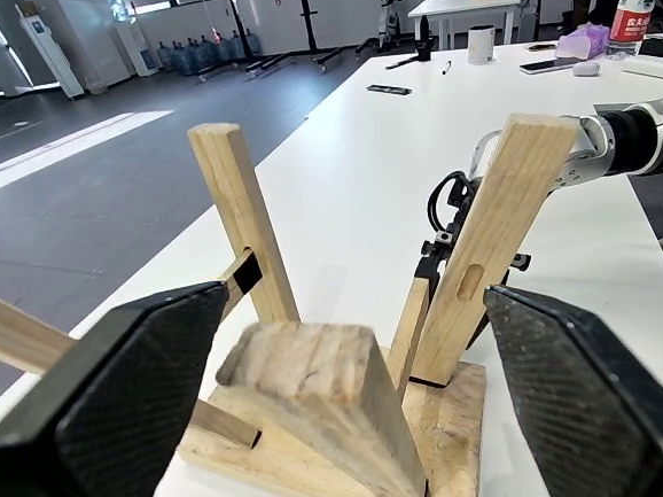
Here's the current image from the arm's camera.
(1) The wooden leg near (536, 144) — how wide is it in reality? Measure in m.
Solution: 0.033 meters.
(2) What's your best estimate of how long the wooden leg near (536, 144) is? Measure in m.
Solution: 0.201 meters.
